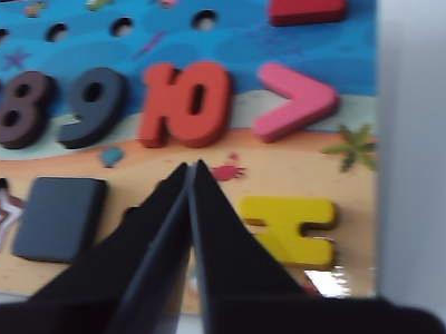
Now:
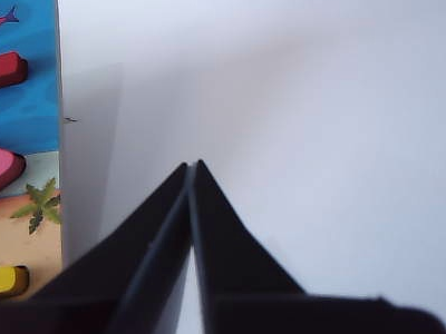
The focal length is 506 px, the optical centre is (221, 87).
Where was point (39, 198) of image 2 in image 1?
[352, 140]
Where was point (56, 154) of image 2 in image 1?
[372, 100]
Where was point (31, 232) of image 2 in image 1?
[342, 171]
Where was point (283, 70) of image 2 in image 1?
out of view
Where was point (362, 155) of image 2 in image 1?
out of view
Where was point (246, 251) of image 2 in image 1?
on the gripper
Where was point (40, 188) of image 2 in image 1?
[354, 131]
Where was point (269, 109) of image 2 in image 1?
out of view
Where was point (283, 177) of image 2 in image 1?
out of view
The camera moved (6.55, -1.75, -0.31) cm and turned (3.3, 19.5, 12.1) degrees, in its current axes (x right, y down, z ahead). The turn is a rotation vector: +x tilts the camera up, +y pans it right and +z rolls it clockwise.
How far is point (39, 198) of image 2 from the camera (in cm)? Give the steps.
In image 1: (352, 140)
Lens distortion: small
With the camera's turn undone = (352, 140) rotated by (-3.3, -19.5, -12.1) degrees = (189, 158)
Shift in x = 189 − 39 = 150 px
Pixels from centre = 189 − 221 = -32 px
Depth = (focal length × move right − pixels from centre × move ahead) / shift = (506 × 6.55 − (-32) × (-0.31)) / 150 = (3314.3 − 9.92) / 150 = 3304.38 / 150 = 22.0 cm
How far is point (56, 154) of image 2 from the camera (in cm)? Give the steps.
In image 1: (372, 100)
Lens distortion: small
With the camera's turn undone = (372, 100) rotated by (-3.3, -19.5, -12.1) degrees = (199, 115)
Shift in x = 199 − 56 = 143 px
Pixels from centre = 199 − 221 = -22 px
Depth = (focal length × move right − pixels from centre × move ahead) / shift = (506 × 6.55 − (-22) × (-0.31)) / 143 = (3314.3 − 6.82) / 143 = 3307.48 / 143 = 23.1 cm
